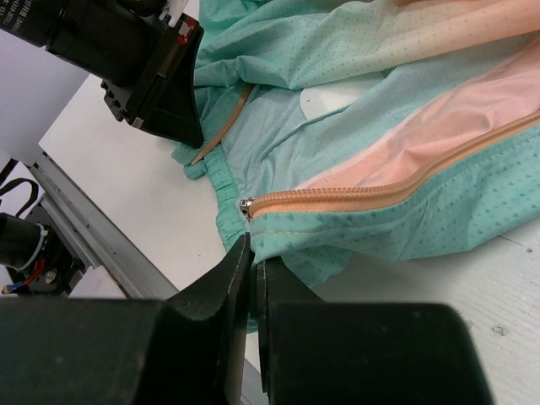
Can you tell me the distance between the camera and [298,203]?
0.12 meters

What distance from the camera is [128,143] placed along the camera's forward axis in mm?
462

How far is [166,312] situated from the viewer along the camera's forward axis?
35 mm

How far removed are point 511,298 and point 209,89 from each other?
329mm

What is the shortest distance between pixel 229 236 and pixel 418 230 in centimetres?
15.2

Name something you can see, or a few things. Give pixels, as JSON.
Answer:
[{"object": "small metal slider", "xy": [245, 205]}]

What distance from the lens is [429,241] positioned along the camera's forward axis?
0.573ft

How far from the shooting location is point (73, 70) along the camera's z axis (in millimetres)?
665

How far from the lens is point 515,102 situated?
0.668ft

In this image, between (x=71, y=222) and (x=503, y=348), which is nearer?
(x=503, y=348)

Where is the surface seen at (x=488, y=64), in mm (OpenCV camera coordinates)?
(155, -102, 232)

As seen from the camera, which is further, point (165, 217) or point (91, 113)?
point (91, 113)

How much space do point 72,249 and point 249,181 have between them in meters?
0.27

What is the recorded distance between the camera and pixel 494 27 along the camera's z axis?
0.706 ft

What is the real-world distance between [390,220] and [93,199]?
0.42 metres

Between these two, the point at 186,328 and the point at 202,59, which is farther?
the point at 202,59

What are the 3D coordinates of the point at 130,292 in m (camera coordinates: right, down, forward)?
(-0.142, 0.086, 0.333)

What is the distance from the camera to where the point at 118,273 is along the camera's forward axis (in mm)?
356
